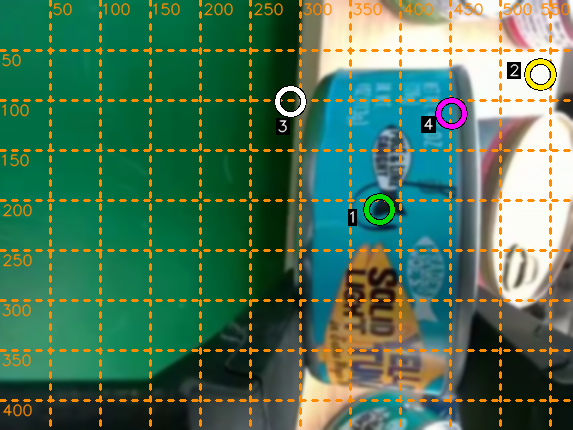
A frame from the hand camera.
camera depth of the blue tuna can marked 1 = 80 mm
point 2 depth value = 238 mm
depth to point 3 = 197 mm
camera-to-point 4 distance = 82 mm
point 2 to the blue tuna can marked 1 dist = 223 mm
